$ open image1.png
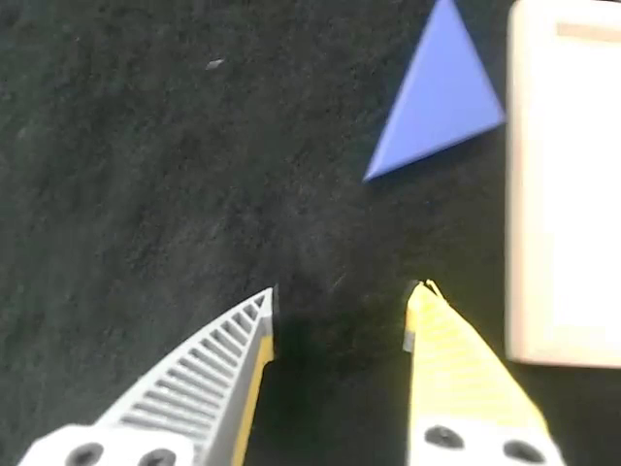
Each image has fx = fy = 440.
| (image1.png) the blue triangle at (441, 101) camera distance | 0.138 metres |
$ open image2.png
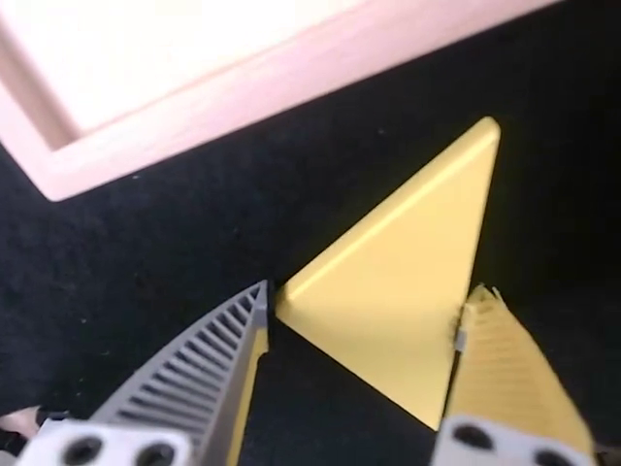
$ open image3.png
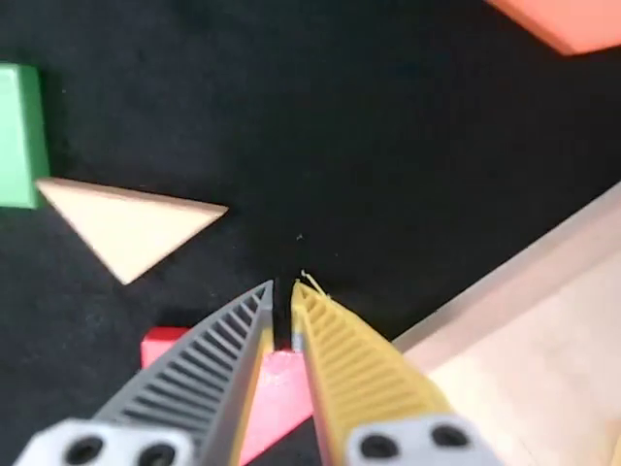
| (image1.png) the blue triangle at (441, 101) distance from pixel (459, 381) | 0.086 metres |
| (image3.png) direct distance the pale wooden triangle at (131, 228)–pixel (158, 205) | 0.010 metres |
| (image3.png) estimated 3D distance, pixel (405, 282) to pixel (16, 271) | 0.108 metres |
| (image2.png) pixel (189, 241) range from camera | 0.117 metres |
